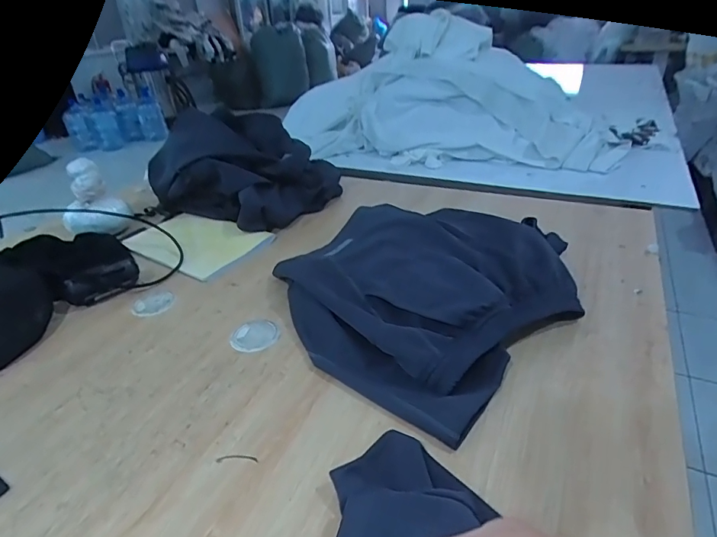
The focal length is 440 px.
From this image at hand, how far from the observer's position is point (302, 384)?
526 millimetres

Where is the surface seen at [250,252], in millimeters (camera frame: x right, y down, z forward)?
(-192, -29, 790)

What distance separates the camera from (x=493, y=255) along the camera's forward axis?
620 mm

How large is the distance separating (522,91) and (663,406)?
85.0 centimetres

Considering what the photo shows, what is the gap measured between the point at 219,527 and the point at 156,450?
12.0 centimetres

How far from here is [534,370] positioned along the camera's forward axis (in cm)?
52.2

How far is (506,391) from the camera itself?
500 millimetres

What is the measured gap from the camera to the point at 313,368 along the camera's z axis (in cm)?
54.3

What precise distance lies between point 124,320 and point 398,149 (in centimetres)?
82.4

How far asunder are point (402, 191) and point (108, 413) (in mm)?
766

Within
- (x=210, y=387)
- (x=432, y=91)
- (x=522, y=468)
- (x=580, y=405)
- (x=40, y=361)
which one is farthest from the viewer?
(x=432, y=91)

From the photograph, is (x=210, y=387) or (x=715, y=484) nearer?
(x=210, y=387)

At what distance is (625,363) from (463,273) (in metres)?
0.21

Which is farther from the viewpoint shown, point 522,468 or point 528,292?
point 528,292

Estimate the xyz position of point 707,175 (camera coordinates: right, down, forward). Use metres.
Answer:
(1.810, -0.481, 2.301)

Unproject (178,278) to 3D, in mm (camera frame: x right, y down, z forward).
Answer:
(-301, 17, 743)

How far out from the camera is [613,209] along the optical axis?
2.819ft

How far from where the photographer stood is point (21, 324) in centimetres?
63.0

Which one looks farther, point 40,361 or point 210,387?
point 40,361

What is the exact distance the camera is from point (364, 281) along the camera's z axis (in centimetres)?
60.9

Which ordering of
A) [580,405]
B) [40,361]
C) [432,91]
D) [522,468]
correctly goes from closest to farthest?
[522,468] → [580,405] → [40,361] → [432,91]

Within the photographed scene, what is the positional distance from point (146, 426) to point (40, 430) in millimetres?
118

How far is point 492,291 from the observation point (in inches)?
21.83
